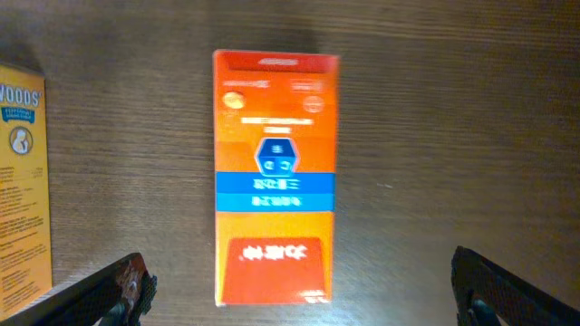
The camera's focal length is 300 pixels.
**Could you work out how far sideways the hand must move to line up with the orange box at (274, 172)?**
Left by 0.3 inches

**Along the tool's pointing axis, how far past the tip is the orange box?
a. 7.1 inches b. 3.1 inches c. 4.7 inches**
b. 3.1 inches

